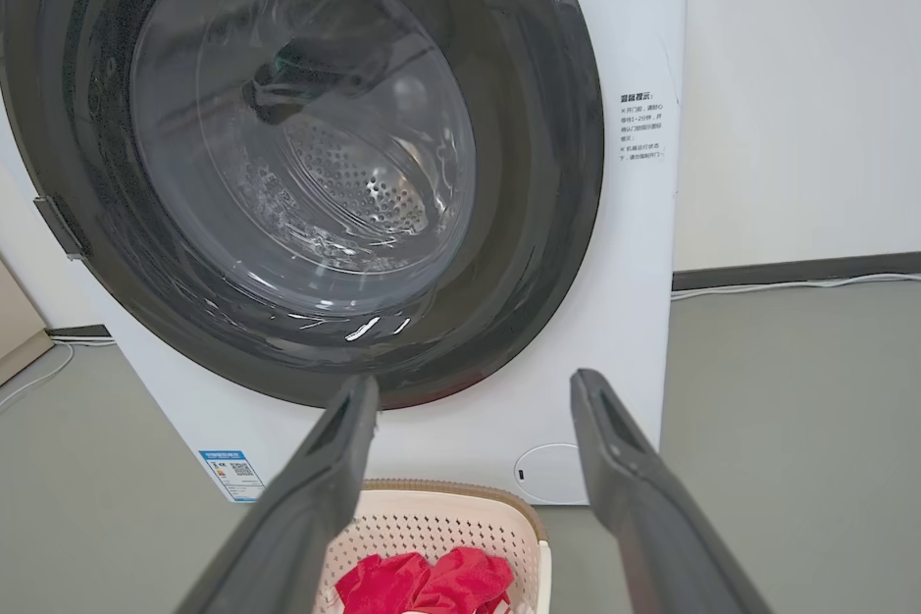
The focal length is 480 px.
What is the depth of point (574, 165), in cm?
35.0
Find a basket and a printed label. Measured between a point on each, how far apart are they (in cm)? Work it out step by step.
Basket: pixel (416, 516), depth ≈ 52.2 cm
Printed label: pixel (639, 148), depth ≈ 36.0 cm
Gap in the image plane ≈ 39.2 cm
Depth gap = 52.2 − 36.0 = 16.2 cm
Distance = √(gap in the image plane² + depth gap²) = √(39.2² + 16.2²) = 42.4 cm
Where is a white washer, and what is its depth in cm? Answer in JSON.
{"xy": [478, 21], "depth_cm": 32.1}
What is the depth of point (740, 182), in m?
0.76
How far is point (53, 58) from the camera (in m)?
0.36
